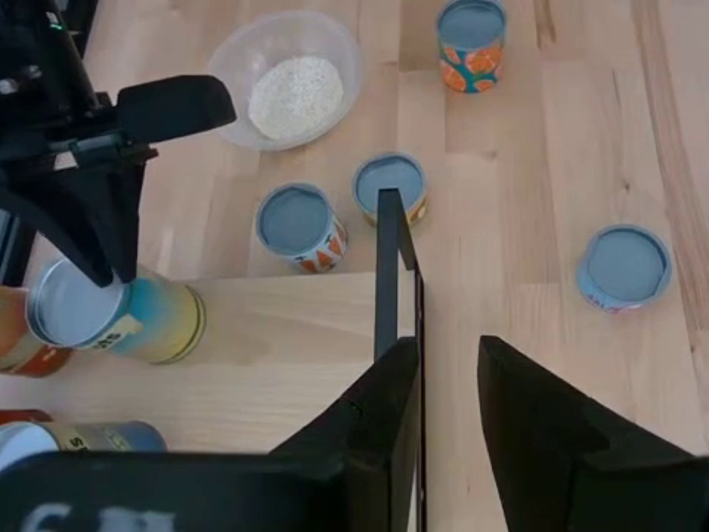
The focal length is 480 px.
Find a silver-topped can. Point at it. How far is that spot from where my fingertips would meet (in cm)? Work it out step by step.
Where the fingertips would meet: at (446, 354), depth ≈ 11.0 cm
Silver-topped can: at (625, 268), depth ≈ 37.3 cm
Forward = object depth − fingertip depth = 37.3 − 11.0 = 26.3 cm
Right of the fingertips ≈ 16.5 cm
Down from the fingertips ≈ -2.1 cm
Total distance = √(forward² + right² + down²) = √(26.3² + 16.5² + (-2.1)²) = 31.1 cm
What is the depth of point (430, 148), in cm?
45.6
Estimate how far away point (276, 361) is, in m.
0.37
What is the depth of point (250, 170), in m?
0.48
